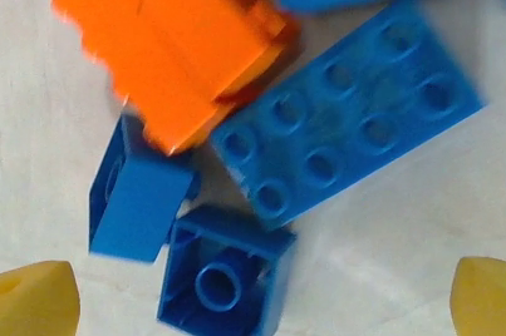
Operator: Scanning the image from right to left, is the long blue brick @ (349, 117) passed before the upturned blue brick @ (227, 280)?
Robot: Yes
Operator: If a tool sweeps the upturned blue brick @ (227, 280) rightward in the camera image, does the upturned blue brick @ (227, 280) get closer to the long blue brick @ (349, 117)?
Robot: Yes
